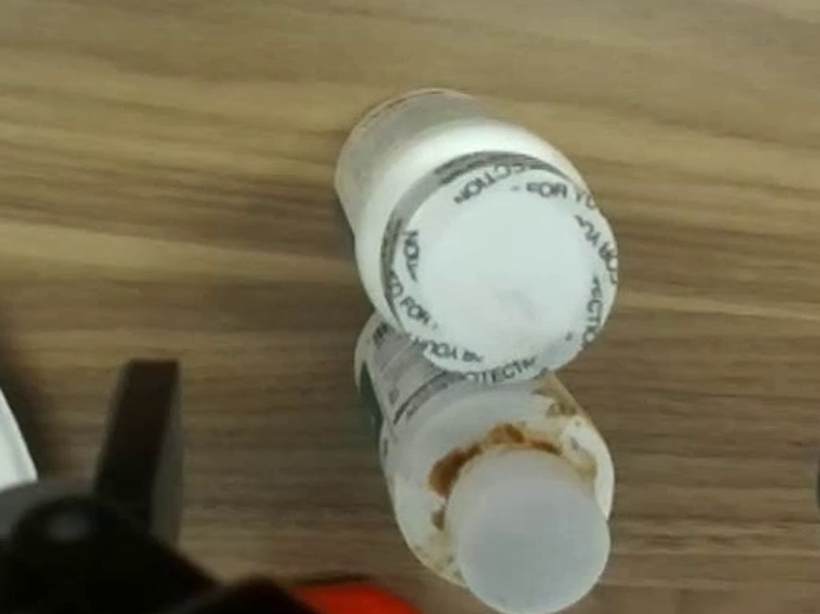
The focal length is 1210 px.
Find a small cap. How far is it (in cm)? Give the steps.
Pixel: (527, 529)
Opposite edges: (503, 451), (552, 612)
Span in pixels = sqrt((552 - 503)**2 + (612 - 451)**2) = 168 px
Actual span ~ 2.9 cm
Distance = focal length * actual span / span in pixels = 1210 * 2.9 / 168 = 20.9 cm
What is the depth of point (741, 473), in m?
0.309
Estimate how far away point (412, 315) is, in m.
0.209
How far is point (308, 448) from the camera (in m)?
0.304
